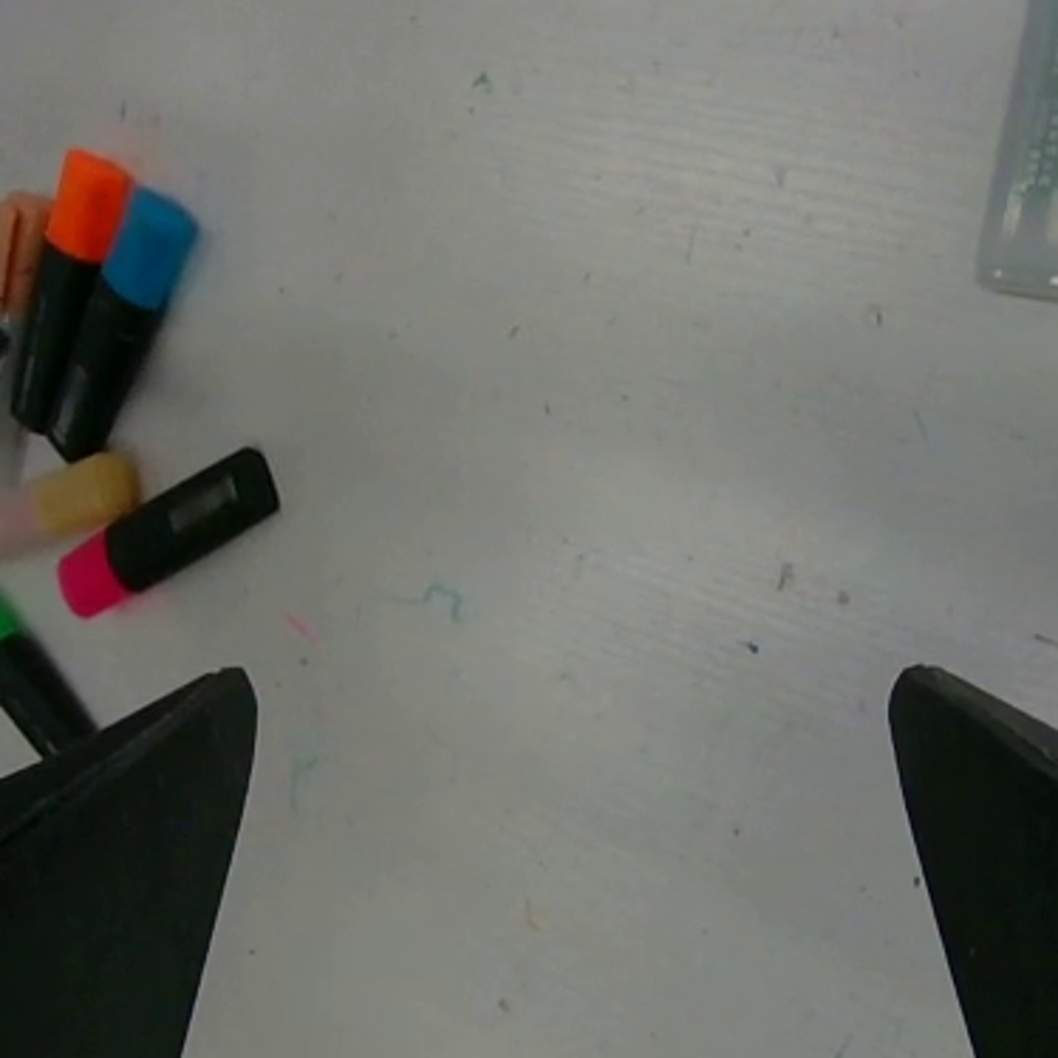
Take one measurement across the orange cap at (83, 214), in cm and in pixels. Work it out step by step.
Actual size ≈ 3.5 cm
Edges: (69, 253), (103, 160)
Size in the image = √((103 - 69)² + (253 - 160)²) = 99 px
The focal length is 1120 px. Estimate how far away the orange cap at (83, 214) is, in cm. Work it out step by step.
Depth = focal length × actual size / size in the image = 1120 × 3.5 / 99 = 39.6 cm
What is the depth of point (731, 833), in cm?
28.5
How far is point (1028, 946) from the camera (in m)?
0.104
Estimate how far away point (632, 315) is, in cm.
28.8
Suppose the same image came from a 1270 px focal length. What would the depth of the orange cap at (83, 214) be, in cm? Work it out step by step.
Depth = focal length × actual size / size in the image = 1270 × 3.5 / 99 = 44.9 cm
